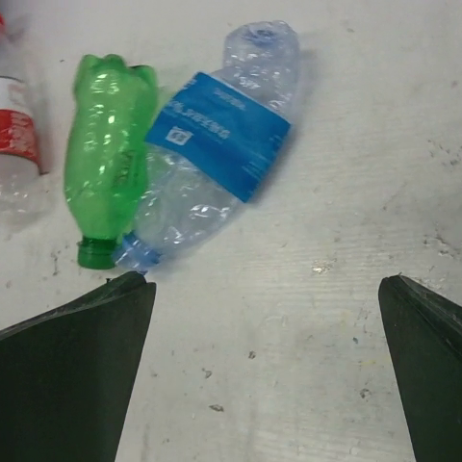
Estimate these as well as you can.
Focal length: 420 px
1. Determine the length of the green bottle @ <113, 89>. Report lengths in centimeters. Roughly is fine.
16
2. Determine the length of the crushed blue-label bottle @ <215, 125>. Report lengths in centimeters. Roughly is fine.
9
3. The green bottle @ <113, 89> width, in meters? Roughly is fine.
0.06
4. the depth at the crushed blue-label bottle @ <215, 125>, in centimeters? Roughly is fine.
29
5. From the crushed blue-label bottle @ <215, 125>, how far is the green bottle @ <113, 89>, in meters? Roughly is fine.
0.08
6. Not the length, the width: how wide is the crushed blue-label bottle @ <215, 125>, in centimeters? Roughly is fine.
6
